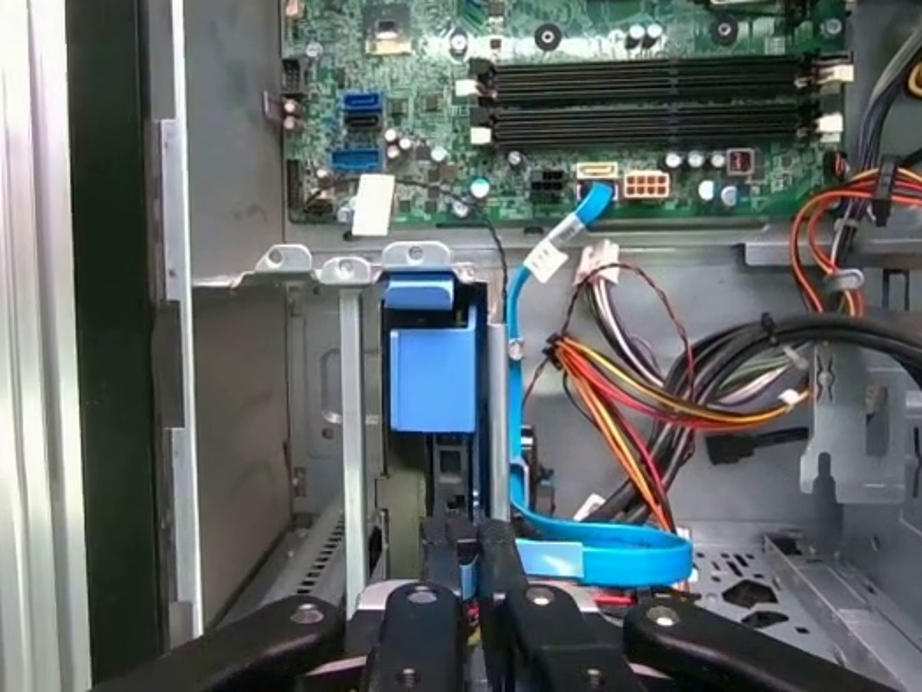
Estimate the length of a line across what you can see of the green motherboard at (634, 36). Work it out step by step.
Real size ≈ 24.4 cm
Endpoints: (284, 36), (845, 36)
Size in pixels = 845 - 284 = 561 px
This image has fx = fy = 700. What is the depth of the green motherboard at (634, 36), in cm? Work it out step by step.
Distance = focal length * real size / size in pixels = 700 * 24.4 / 561 = 30.4 cm
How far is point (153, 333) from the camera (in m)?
0.169
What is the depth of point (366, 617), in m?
0.111
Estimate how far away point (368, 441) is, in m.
0.187
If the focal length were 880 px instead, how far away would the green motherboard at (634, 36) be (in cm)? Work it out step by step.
Distance = focal length * real size / size in pixels = 880 * 24.4 / 561 = 38.3 cm
